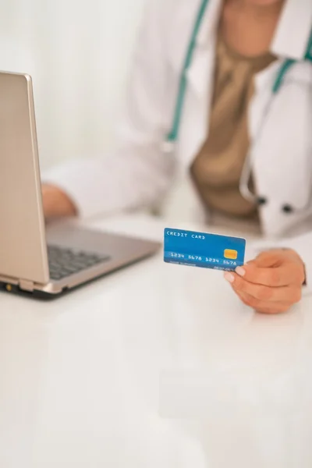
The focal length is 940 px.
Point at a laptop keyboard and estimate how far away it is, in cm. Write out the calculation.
Location: (70, 261)
Edge pixels: (49, 263), (109, 257)
Size in the image = √((109 − 49)² + (263 − 257)²) = 60 px
Actual size ≈ 7.5 cm
Distance from the camera = focal length × actual size ÷ size in the image = 940 × 7.5 ÷ 60 = 117.5 cm
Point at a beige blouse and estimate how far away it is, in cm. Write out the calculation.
Location: (228, 133)
Edge pixels: (219, 211), (236, 54)
Size in the image = √((236 − 219)² + (211 − 54)²) = 158 px
Actual size ≈ 25.1 cm
Distance from the camera = focal length × actual size ÷ size in the image = 940 × 25.1 ÷ 158 = 149.3 cm
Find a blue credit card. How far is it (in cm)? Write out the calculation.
Location: (203, 249)
Edge pixels: (164, 244), (244, 255)
Size in the image = √((244 − 164)² + (255 − 244)²) = 81 px
Actual size ≈ 8.4 cm
Distance from the camera = focal length × actual size ÷ size in the image = 940 × 8.4 ÷ 81 = 97.5 cm
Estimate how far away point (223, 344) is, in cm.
101.1
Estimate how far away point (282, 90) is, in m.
1.375
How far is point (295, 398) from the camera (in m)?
0.920
